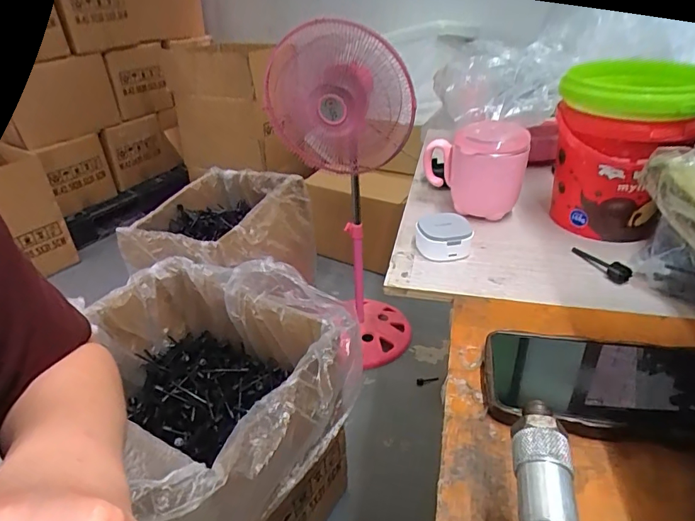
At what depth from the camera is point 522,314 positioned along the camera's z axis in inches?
14.98

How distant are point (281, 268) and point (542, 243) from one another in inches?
19.32

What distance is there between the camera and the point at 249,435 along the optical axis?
1.946 ft

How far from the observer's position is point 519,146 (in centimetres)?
46.8

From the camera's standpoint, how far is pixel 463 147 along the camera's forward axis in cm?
49.3

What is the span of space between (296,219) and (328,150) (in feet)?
0.956

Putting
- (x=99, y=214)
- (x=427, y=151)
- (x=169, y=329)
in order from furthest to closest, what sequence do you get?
1. (x=99, y=214)
2. (x=169, y=329)
3. (x=427, y=151)

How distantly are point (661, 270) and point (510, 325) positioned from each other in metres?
0.156

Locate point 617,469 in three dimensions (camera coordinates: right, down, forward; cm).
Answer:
(15.4, 11.9, 26.3)

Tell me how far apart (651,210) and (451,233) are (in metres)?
0.194

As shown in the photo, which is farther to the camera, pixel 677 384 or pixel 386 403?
pixel 386 403

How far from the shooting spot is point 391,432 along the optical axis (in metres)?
1.088

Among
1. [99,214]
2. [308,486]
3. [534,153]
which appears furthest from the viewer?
[99,214]

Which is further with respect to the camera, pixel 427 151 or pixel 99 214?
pixel 99 214

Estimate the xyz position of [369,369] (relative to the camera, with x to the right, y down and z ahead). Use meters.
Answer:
(0.061, 0.307, 1.302)

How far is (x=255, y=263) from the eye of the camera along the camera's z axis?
2.795 ft

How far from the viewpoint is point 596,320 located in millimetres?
370

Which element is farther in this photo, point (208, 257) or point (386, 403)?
point (386, 403)

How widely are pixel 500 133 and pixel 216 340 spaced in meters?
0.731

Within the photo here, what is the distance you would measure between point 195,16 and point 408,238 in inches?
88.05

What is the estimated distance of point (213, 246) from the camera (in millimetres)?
1040

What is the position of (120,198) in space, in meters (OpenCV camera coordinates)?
(-1.084, -0.296, 2.204)

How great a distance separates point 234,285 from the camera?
0.860 m
